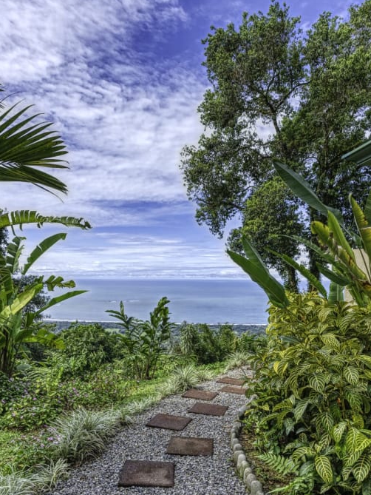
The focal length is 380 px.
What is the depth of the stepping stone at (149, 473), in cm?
270.9
